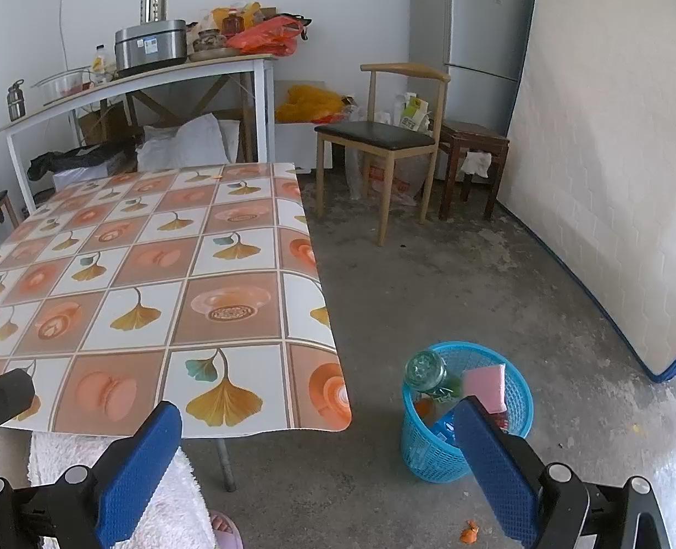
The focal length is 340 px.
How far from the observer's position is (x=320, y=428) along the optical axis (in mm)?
206

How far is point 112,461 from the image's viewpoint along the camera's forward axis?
0.063 metres

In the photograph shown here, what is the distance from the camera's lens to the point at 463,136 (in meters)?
1.311

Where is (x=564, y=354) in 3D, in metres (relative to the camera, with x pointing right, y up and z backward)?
(0.736, -0.234, -0.889)

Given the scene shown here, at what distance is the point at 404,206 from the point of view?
164.9 centimetres

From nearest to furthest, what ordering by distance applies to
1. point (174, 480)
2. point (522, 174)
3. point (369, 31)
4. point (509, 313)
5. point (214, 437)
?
point (214, 437), point (174, 480), point (509, 313), point (522, 174), point (369, 31)

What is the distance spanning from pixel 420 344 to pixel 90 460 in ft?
2.793

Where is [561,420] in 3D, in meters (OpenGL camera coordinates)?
(0.609, -0.365, -0.696)

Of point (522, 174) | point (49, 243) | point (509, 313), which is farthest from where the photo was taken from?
point (522, 174)

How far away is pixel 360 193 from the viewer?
1683 mm

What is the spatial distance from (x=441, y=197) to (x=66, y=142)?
2541 mm

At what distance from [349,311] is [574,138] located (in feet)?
4.237

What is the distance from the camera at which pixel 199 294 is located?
30.5 cm

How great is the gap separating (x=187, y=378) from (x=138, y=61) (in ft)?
3.921

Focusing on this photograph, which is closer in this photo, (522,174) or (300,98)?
(522,174)

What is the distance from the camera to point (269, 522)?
19.79 inches

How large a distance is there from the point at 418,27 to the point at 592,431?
2327 mm

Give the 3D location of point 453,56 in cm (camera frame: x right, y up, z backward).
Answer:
(64.7, 121.6, -150.9)

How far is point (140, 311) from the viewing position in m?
0.283

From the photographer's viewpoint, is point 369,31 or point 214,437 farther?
point 369,31

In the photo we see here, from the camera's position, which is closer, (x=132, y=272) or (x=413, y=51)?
(x=132, y=272)

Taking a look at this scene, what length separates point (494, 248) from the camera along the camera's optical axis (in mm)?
1391

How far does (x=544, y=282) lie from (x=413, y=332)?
698 mm
